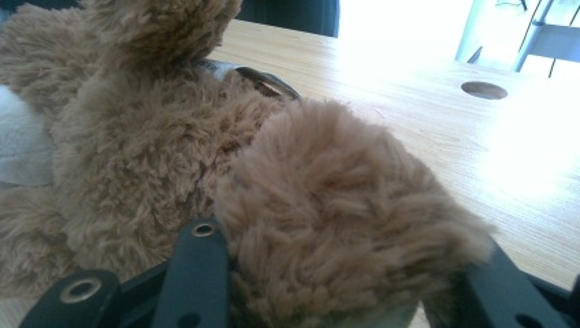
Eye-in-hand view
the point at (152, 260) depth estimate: 9 cm.
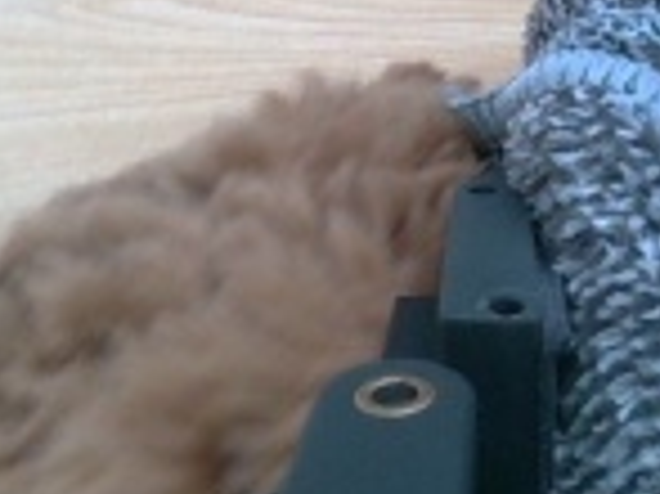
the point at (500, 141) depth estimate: 11 cm.
